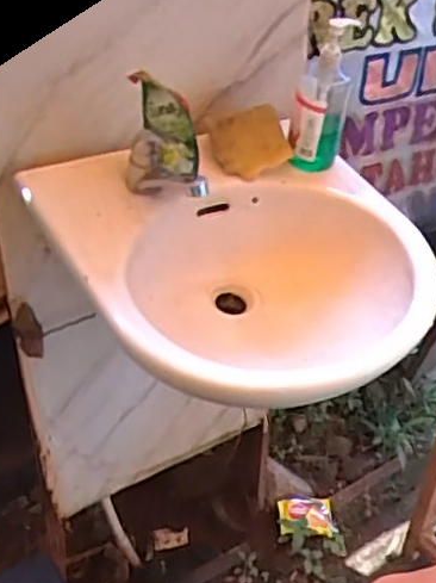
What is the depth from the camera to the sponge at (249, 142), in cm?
94.4
